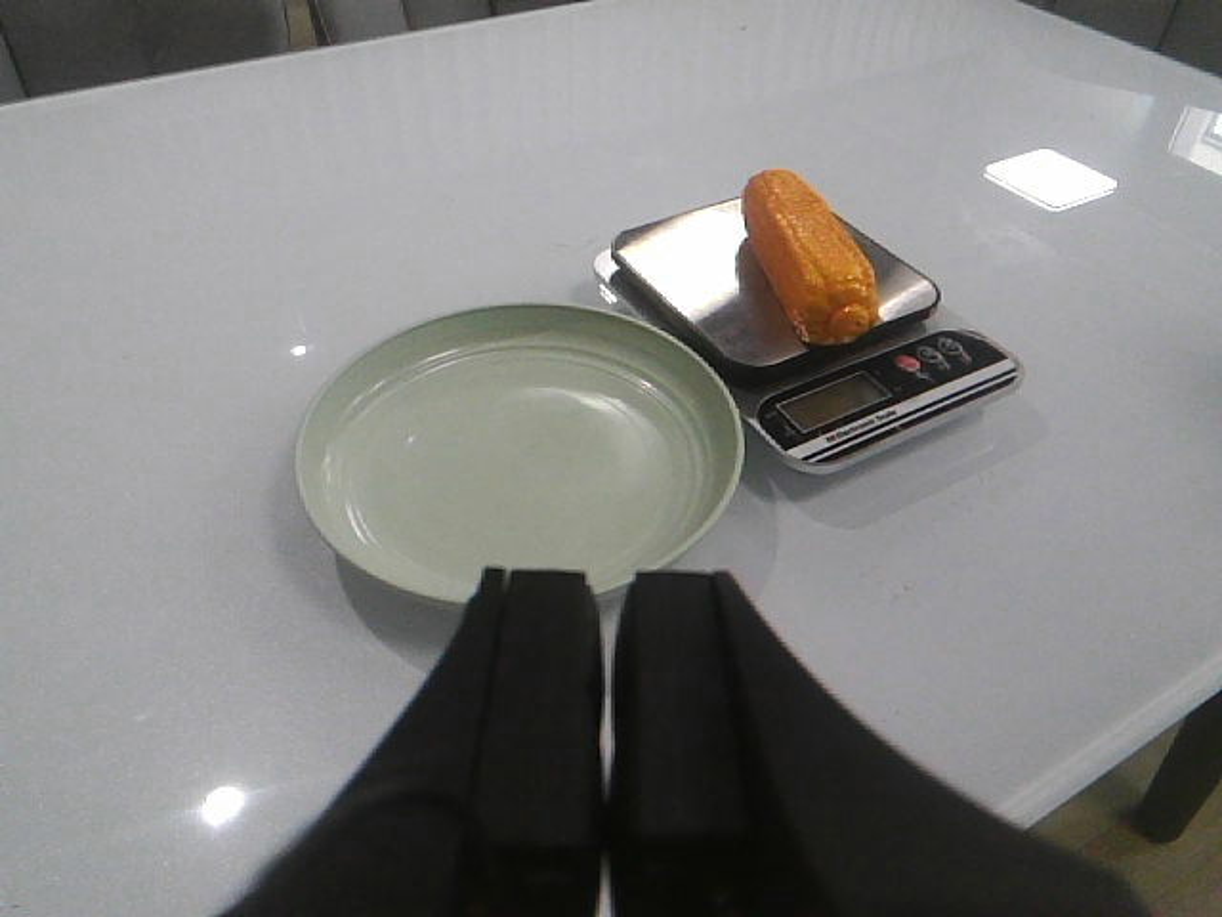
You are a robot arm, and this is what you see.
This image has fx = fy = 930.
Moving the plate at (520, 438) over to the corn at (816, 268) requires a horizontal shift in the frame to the right.
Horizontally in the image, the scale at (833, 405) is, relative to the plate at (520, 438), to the right.
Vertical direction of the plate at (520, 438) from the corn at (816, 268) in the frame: down
